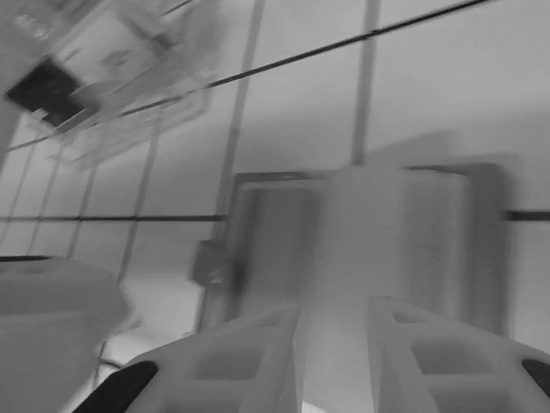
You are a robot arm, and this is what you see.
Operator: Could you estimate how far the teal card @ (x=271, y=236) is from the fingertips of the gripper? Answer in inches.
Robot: The gap is 4.7 inches.
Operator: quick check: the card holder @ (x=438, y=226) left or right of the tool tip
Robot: For the card holder @ (x=438, y=226), it's right.
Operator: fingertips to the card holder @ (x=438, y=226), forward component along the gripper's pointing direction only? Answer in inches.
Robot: Looks like 2.5 inches.
